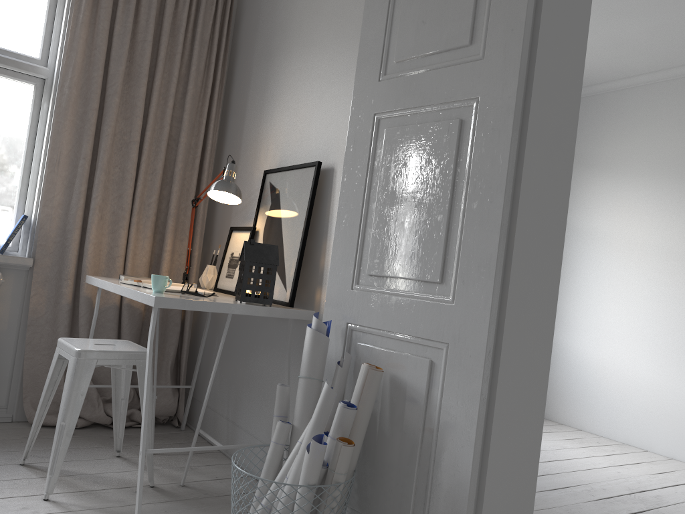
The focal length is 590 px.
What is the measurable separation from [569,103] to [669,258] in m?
3.07

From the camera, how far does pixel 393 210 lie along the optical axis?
1910 millimetres

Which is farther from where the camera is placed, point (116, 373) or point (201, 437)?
point (201, 437)

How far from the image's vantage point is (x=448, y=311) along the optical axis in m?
1.71

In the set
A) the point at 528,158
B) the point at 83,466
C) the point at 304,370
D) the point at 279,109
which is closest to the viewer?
the point at 528,158

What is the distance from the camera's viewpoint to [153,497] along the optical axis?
2261mm

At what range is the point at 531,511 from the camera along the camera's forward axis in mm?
1730

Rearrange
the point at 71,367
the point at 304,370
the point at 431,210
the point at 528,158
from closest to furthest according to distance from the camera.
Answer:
1. the point at 528,158
2. the point at 431,210
3. the point at 304,370
4. the point at 71,367

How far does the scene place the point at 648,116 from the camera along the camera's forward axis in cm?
455

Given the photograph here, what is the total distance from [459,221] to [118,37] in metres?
2.27

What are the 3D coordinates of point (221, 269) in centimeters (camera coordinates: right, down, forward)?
(-61, 7, 296)

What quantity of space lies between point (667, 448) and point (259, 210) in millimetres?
3333

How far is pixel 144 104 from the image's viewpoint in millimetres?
3163

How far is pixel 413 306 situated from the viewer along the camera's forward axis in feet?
5.90

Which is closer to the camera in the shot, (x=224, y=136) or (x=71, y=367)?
(x=71, y=367)

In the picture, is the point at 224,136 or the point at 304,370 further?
the point at 224,136

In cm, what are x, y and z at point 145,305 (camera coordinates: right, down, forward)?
(-108, 28, 326)

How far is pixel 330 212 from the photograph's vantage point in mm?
2427

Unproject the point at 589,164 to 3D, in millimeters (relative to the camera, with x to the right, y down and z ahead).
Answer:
(2043, -745, 4916)

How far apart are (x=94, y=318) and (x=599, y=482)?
279 cm

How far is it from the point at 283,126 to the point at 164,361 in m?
1.41

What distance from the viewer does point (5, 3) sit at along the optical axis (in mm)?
3003

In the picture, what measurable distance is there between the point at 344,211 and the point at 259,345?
3.23 ft
